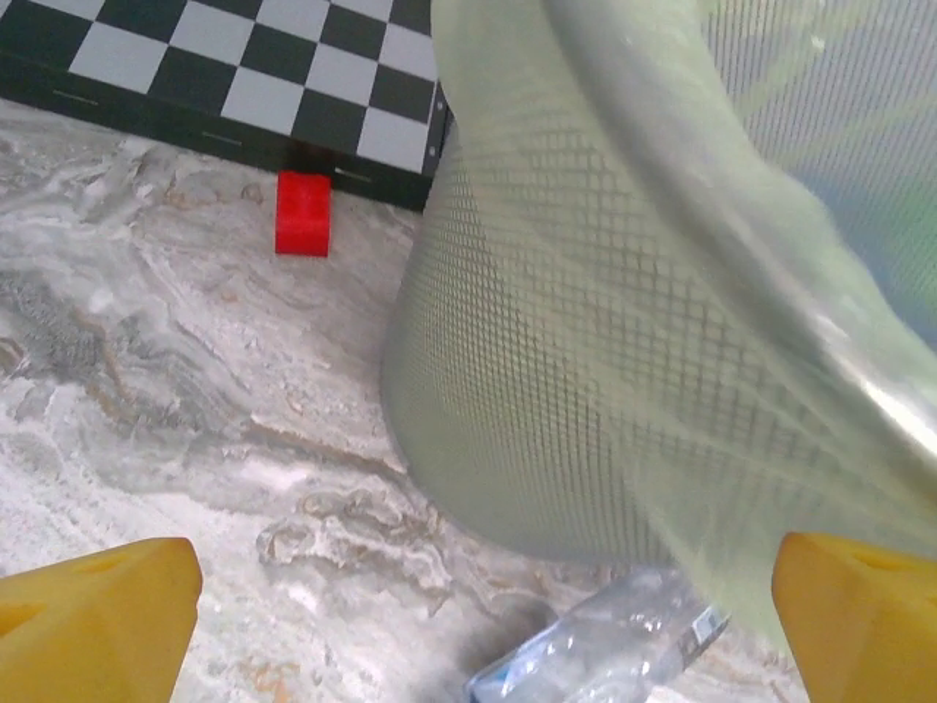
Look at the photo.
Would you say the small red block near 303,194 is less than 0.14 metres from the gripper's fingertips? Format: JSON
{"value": false}
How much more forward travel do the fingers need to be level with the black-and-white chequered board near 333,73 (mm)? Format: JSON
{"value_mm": 338}
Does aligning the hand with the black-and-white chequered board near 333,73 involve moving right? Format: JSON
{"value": false}
